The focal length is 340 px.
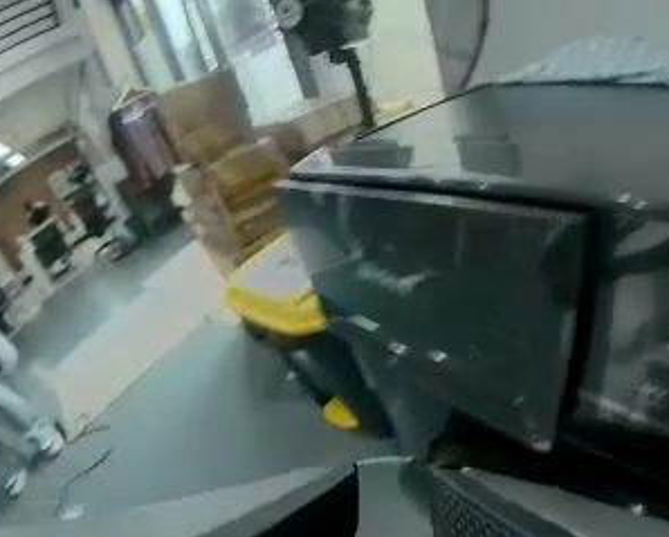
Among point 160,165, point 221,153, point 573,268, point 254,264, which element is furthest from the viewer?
point 160,165

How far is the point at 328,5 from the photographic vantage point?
25.63 inches

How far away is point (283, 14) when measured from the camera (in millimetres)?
641

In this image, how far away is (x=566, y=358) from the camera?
0.11 m

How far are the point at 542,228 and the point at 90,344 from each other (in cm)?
285.1

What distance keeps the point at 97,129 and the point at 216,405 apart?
4394mm

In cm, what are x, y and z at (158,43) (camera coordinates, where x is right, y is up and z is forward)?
(-158.4, 194.5, 261.6)

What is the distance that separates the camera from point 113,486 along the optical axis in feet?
3.66

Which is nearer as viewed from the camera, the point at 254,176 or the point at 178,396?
the point at 254,176

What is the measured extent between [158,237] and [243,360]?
292.8 cm

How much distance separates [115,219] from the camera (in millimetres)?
4299

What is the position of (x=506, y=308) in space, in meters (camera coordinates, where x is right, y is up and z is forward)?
(0.068, -0.016, 0.123)

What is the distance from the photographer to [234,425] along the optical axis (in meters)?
1.19

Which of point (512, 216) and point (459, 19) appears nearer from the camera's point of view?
point (512, 216)

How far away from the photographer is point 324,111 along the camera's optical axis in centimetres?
120.2

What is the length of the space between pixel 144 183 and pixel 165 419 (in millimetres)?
2322

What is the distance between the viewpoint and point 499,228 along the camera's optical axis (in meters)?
0.11
